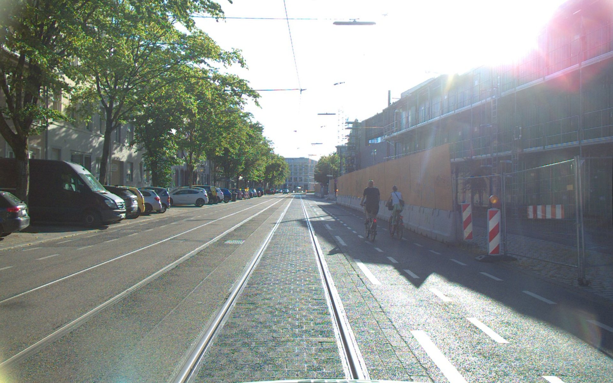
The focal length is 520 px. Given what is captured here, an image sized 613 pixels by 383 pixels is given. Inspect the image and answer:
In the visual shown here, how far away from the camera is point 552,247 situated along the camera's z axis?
13899mm

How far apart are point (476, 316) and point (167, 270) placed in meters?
5.76

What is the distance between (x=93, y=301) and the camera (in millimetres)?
7016

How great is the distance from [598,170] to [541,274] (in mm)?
13129

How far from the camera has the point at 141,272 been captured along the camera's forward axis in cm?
919

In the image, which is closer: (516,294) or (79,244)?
(516,294)

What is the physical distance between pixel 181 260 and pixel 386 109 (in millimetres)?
39553

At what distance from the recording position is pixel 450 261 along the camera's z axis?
11525 mm

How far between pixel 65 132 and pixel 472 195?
84.0 feet

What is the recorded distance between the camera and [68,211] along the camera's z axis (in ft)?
67.8

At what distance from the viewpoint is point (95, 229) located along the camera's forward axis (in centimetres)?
1999

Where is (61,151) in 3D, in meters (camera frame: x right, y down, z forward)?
(-15.31, -2.15, 31.59)

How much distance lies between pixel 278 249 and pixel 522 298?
22.0ft

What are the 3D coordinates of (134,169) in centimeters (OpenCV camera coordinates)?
(-1554, -158, 4529)

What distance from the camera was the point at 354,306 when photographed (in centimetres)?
681

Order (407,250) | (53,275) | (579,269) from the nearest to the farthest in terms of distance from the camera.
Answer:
(53,275)
(579,269)
(407,250)

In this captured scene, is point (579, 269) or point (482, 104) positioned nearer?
point (579, 269)

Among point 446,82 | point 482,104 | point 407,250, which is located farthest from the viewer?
point 446,82

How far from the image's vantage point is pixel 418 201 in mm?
20694

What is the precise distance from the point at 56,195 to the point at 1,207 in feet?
17.4

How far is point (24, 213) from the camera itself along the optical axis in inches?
624

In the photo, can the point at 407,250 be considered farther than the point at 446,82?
No

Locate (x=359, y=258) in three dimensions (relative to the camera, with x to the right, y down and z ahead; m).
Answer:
(1.11, 1.53, 11.86)
